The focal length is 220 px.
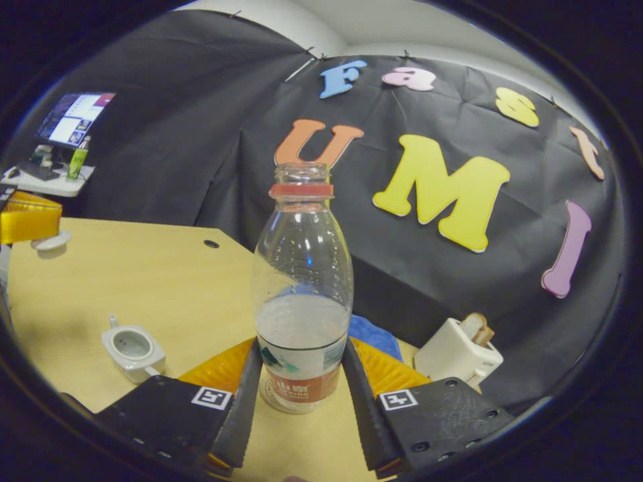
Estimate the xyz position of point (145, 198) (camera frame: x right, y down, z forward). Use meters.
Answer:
(-0.792, -0.251, 0.757)

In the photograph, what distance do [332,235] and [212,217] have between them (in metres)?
1.03

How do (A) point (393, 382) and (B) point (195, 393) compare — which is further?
(A) point (393, 382)

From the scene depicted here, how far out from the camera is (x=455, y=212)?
49.9cm

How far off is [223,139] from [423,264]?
1085 mm

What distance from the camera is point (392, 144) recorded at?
0.65m

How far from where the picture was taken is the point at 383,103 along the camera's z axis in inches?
28.25

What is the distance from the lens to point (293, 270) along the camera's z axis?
0.307 feet

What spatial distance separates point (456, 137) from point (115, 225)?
1125 millimetres

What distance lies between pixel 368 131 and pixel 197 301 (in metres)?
0.81

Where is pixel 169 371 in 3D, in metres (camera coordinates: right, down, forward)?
(-0.173, 0.168, 0.162)

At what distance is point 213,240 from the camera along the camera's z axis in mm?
720

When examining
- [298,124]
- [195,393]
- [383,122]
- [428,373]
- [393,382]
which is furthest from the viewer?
[298,124]

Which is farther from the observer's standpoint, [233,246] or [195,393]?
[233,246]

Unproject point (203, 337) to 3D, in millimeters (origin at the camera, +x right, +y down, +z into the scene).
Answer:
(-169, 157, 258)

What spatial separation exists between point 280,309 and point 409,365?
0.49 m

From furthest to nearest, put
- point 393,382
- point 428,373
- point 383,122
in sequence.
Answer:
1. point 383,122
2. point 428,373
3. point 393,382

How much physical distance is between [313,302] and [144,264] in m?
0.45

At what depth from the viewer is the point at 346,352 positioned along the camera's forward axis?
0.392 ft

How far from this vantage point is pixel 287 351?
0.322ft

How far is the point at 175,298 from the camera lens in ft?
1.02

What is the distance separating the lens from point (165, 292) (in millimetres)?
309

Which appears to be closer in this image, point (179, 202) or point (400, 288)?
point (400, 288)
